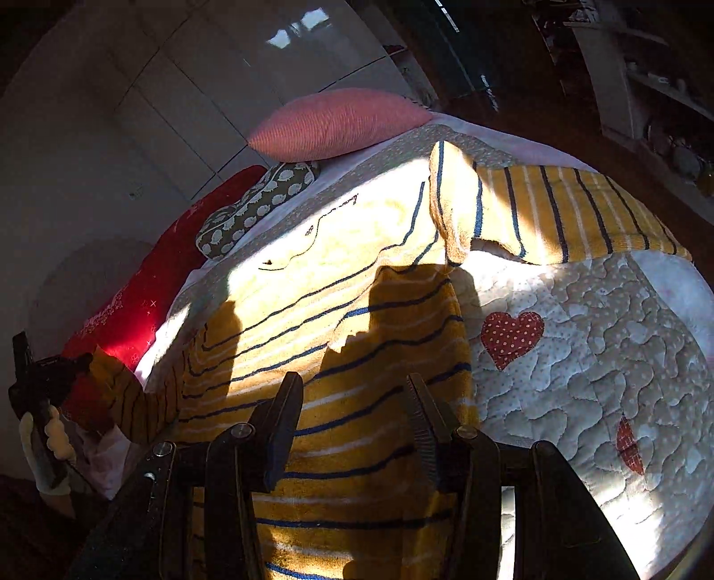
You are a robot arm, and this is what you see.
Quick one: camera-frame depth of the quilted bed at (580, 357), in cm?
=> 12.1 cm
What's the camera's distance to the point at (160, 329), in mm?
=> 723 mm
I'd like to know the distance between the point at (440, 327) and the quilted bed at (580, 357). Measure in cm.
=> 10.1 cm
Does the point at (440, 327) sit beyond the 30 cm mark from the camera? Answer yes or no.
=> no
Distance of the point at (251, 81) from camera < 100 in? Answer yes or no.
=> yes
